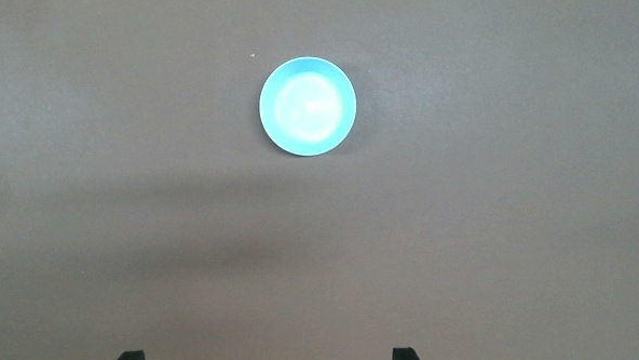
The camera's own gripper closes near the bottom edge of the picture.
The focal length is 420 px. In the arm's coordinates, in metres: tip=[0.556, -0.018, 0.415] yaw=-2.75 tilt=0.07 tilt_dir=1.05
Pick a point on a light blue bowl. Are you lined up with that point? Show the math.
Light blue bowl: at (308, 104)
Going straight down, the gripper lands at: (304, 198)
Error right in the picture ≈ 0.007 m
Error up in the picture ≈ 0.126 m
Picture right, in the arm's axes = (cos(yaw), sin(yaw)) = (cos(-2.75), sin(-2.75)) = (-0.924, -0.382)
Picture up, in the arm's axes = (-sin(yaw), cos(yaw)) = (0.382, -0.924)
Move = error right * picture right + error up * picture up = 0.007 * (-0.924, -0.382) + 0.126 * (0.382, -0.924) = (0.042, -0.119) m
New position = tip + move = (0.556, -0.018) + (0.042, -0.119) = (0.598, -0.137) m
Distance to move = sqrt(0.042^2 + (-0.119)^2) = 0.126 m
Lined up (within 0.02 m)? 0.126 >= 0.02, so no
